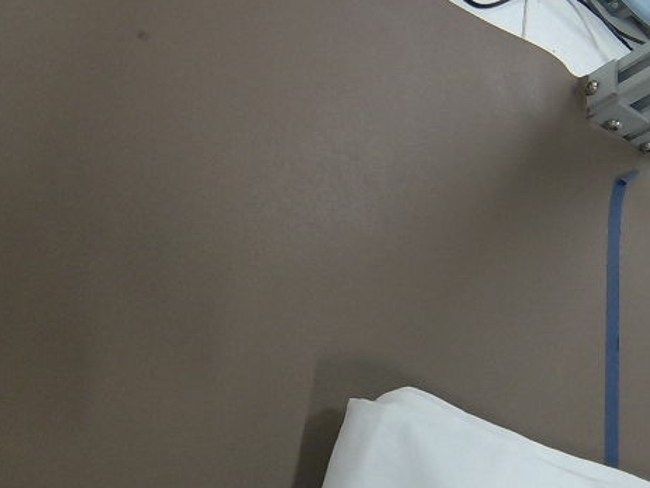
the surface at (459, 347) farther than the surface at (143, 222) by	5 centimetres
the surface at (609, 24) farther than the surface at (565, 439) by	32 centimetres
the surface at (193, 464) depth (from camera)	23 centimetres
the surface at (96, 319) depth	23 centimetres
camera-to-surface at (16, 93) distance	24 centimetres
Euclidean the surface at (459, 347)–the surface at (143, 222)	15 centimetres
